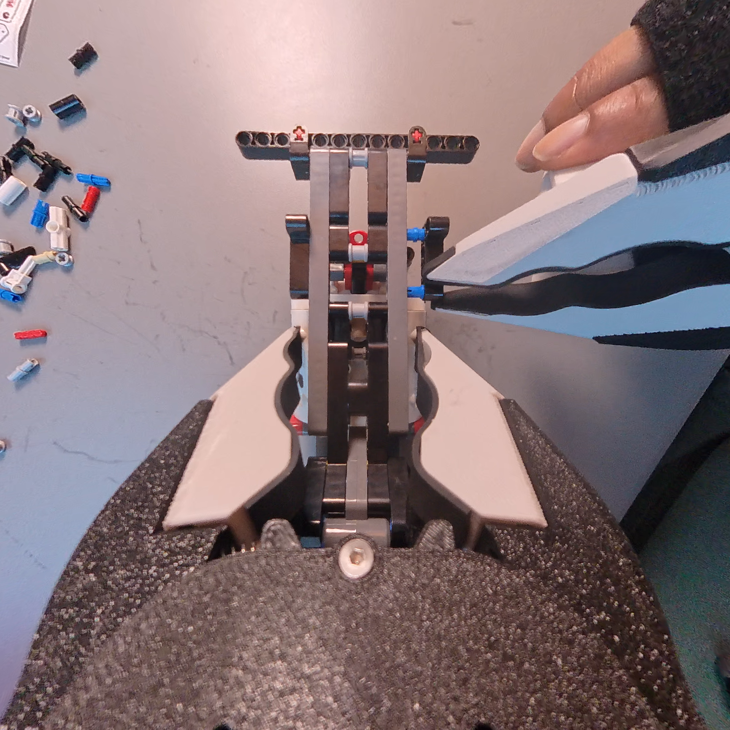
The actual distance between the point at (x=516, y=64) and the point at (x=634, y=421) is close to 24 cm.
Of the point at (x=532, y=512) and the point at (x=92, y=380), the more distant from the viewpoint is the point at (x=92, y=380).
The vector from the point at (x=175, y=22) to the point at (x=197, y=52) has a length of 2 cm.
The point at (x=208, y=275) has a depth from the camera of 19 cm.
